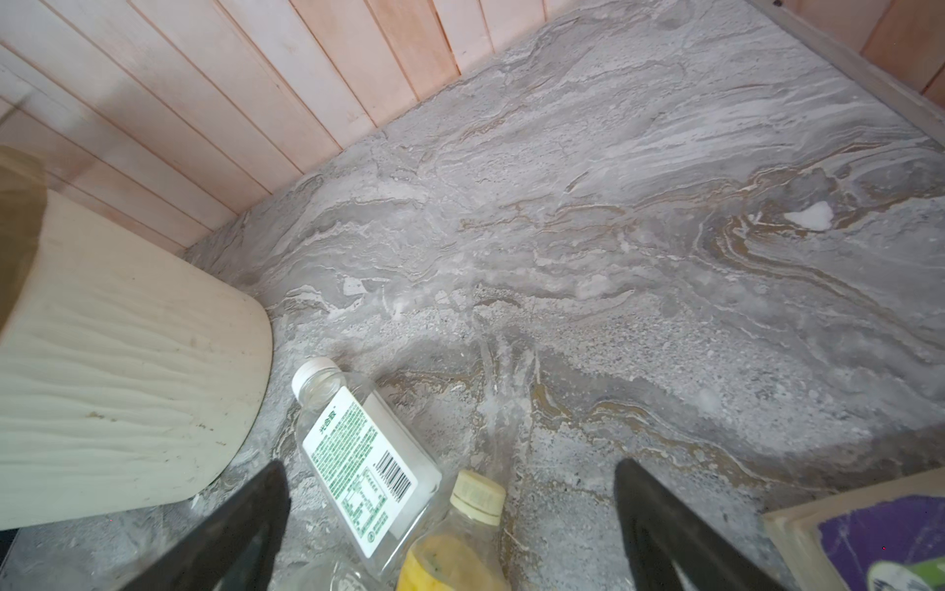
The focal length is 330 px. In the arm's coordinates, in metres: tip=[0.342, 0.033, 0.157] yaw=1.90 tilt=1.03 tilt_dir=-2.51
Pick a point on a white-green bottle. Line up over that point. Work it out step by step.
White-green bottle: pixel (379, 473)
Going straight down, the gripper lands at: (546, 476)
Offset right in the picture ≈ -0.100 m
Offset up in the picture ≈ 0.002 m
Picture right, in the arm's axes = (cos(yaw), sin(yaw)) = (cos(1.90), sin(1.90)) = (-0.323, 0.946)
Picture up, in the arm's axes = (-sin(yaw), cos(yaw)) = (-0.946, -0.323)
Move = offset right × picture right + offset up × picture up = -0.100 × (-0.323, 0.946) + 0.002 × (-0.946, -0.323) = (0.030, -0.095) m
New position = tip + move = (0.342, 0.033) + (0.030, -0.095) = (0.372, -0.062) m
Length of the move = √(0.030² + (-0.095)²) = 0.100 m
Already lined up (within 0.02 m)? 0.100 ≥ 0.02, so no
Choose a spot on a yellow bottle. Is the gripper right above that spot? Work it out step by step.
Yellow bottle: pixel (451, 561)
Going straight down, the gripper lands at: (546, 476)
Offset right in the picture ≈ -0.045 m
Offset up in the picture ≈ -0.036 m
Picture right, in the arm's axes = (cos(yaw), sin(yaw)) = (cos(1.90), sin(1.90)) = (-0.323, 0.946)
Picture up, in the arm's axes = (-sin(yaw), cos(yaw)) = (-0.946, -0.323)
Move = offset right × picture right + offset up × picture up = -0.045 × (-0.323, 0.946) + (-0.036) × (-0.946, -0.323) = (0.049, -0.031) m
New position = tip + move = (0.342, 0.033) + (0.049, -0.031) = (0.391, 0.002) m
Length of the move = √(0.049² + (-0.031)²) = 0.058 m
Lined up (within 0.02 m)? 0.058 ≥ 0.02, so no
